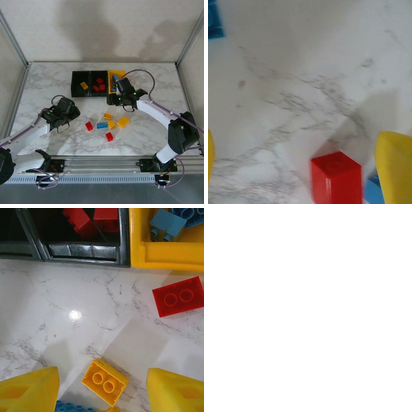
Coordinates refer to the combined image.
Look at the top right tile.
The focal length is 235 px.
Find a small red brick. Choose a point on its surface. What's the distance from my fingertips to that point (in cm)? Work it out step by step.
Where the fingertips would meet: pixel (294, 142), depth ~ 9.5 cm
Small red brick: pixel (336, 181), depth ~ 17.5 cm
Ahead = object depth - fingertip depth = 17.5 - 9.5 = 8.0 cm
Right of the fingertips ~ 3.2 cm
Down from the fingertips ~ 5.4 cm
Straight-line distance = sqrt(ahead**2 + right**2 + down**2) = sqrt(8.0**2 + 3.2**2 + 5.4**2) = 10.2 cm
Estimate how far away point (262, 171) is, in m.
0.186
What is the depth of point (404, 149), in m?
0.074
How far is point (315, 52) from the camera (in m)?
0.196
